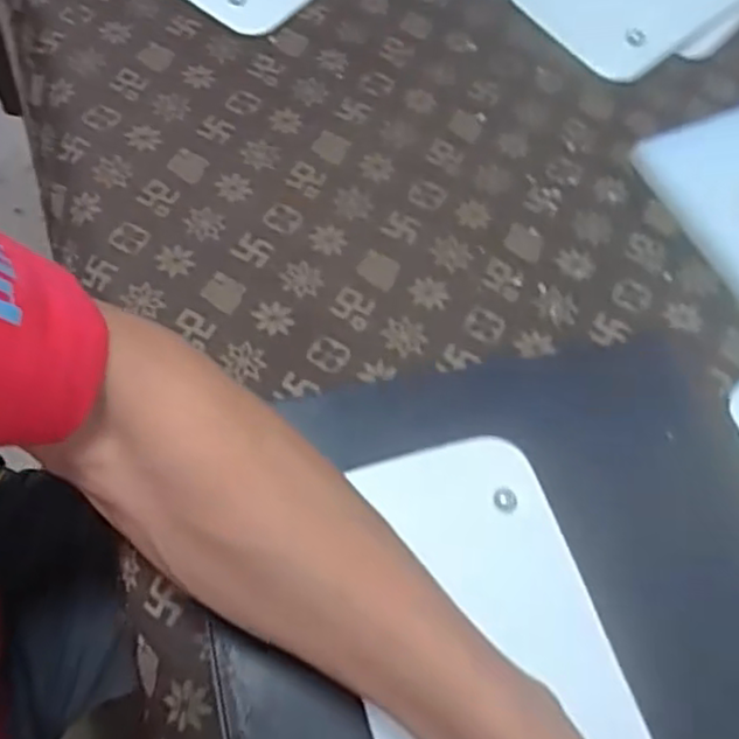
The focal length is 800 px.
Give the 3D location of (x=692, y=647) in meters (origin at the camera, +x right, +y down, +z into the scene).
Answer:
(0.150, 0.131, 0.422)

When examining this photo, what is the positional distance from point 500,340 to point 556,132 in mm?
157

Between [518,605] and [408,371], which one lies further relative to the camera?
[408,371]

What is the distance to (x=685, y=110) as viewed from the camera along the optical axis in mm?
570

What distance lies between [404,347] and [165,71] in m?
0.245

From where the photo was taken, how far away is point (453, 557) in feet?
1.346

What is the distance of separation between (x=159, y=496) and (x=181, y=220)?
213 millimetres

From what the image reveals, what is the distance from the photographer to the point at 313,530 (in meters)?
0.312

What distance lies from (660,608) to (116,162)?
0.385 metres

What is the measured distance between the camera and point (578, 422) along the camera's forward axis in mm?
450

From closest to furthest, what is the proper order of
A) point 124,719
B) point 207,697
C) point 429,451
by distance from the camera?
point 207,697, point 429,451, point 124,719

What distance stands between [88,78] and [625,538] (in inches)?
16.39

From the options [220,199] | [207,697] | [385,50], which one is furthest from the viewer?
[385,50]

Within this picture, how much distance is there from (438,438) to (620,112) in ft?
0.909

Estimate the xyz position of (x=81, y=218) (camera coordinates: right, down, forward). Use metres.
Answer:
(-0.175, -0.091, 0.461)

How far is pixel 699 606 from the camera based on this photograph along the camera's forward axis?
42.7 cm

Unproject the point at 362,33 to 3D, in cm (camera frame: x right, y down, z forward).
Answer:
(-0.6, -23.5, 54.9)

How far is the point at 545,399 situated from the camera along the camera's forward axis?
0.456 meters

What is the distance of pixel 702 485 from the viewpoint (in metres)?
0.448

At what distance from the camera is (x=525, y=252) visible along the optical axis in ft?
1.659

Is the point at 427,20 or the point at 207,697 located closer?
the point at 207,697

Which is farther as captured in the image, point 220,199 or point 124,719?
point 124,719

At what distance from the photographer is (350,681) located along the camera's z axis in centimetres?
32.1
